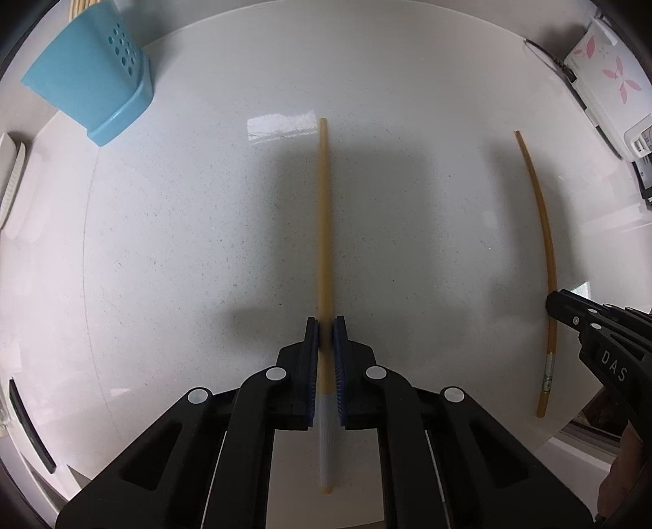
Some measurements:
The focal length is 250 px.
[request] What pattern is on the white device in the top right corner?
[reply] It has pink flower or petal shapes printed on it.
[request] Find the distance between the point located at x=324, y=212 and the camera. In cm, please.
[reply] 13.4 centimeters
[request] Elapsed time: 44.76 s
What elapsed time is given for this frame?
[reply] The elapsed time given is 44.76 s.
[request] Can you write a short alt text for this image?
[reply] A black two-fingered gripper closes around a thin wooden stick above a glossy white surface.
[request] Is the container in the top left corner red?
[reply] No, it's light blue.
